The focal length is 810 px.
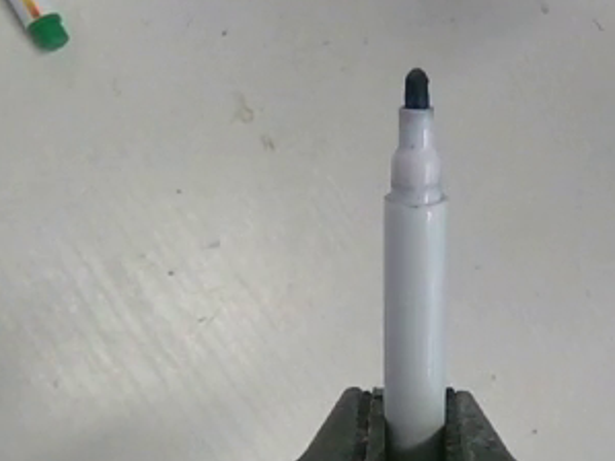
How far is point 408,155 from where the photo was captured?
0.366 ft

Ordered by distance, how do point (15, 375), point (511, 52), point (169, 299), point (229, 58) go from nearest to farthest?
point (15, 375), point (169, 299), point (229, 58), point (511, 52)

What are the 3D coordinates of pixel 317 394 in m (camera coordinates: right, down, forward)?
(0.004, 0.057, 0.280)

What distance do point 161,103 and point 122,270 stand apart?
0.057 meters

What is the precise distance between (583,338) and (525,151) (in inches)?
3.23

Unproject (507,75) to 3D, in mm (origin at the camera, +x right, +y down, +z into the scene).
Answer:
(83, -64, 335)

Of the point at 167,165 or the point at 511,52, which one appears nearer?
the point at 167,165

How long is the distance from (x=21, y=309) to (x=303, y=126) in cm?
11.3

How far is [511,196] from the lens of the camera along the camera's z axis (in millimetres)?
325

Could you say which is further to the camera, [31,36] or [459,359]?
[459,359]

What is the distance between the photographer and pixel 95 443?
0.252m

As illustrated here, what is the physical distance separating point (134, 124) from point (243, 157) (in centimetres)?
3.7

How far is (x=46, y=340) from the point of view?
253 millimetres

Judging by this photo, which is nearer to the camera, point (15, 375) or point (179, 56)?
point (15, 375)

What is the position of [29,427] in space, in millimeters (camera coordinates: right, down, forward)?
(-82, 59, 247)

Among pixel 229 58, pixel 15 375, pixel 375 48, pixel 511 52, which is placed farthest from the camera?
pixel 511 52

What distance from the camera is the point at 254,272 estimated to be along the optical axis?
28.0 centimetres

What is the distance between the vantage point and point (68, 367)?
25.4 cm

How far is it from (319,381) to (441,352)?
6.69 inches

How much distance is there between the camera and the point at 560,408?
1.035 ft

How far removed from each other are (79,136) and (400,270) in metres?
0.180

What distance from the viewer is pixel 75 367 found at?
255 mm

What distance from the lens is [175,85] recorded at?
282 mm
